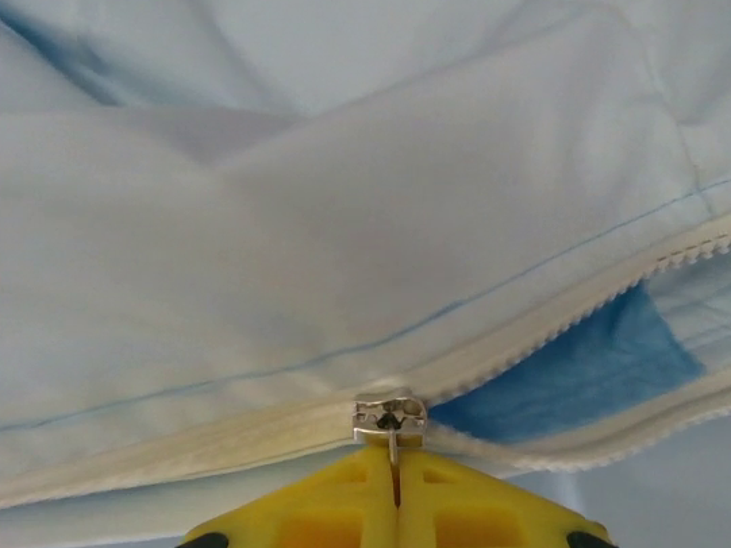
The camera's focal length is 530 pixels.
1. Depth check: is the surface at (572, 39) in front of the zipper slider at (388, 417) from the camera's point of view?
No
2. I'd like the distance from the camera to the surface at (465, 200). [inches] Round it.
8 in
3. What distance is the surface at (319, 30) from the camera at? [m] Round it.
0.24 m
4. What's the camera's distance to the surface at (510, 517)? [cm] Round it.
7 cm
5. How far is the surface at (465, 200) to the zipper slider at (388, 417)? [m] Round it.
0.12 m
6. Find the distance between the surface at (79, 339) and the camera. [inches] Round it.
8 in
